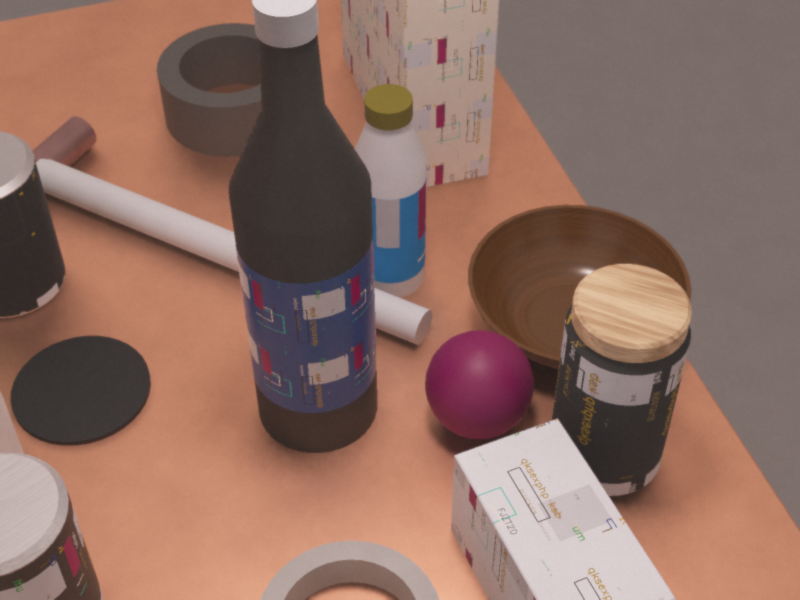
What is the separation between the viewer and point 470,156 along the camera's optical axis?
933 mm

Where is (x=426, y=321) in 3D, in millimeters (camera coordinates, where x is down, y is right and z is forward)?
(14, 18, 827)

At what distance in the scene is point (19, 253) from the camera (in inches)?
32.02

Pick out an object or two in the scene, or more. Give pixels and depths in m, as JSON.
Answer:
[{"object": "bottle", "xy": [304, 247], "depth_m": 0.644}, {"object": "jar", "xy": [622, 371], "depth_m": 0.662}]

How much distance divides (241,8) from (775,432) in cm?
97.6

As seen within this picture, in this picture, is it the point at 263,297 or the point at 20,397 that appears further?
the point at 20,397

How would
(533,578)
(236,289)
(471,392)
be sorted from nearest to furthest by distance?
(533,578)
(471,392)
(236,289)

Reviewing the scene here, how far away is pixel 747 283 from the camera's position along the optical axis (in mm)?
1885

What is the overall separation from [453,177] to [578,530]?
14.52 inches

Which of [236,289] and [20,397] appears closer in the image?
[20,397]

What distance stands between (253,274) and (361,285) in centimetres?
6.0

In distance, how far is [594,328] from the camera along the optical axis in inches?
25.90

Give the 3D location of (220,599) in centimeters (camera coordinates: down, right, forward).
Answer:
(16.9, -10.1, 70.2)

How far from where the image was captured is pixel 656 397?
0.680 meters

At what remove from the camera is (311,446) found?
30.20 inches

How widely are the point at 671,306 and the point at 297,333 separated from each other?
0.204 m

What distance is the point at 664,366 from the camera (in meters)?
0.664

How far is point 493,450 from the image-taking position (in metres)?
0.681
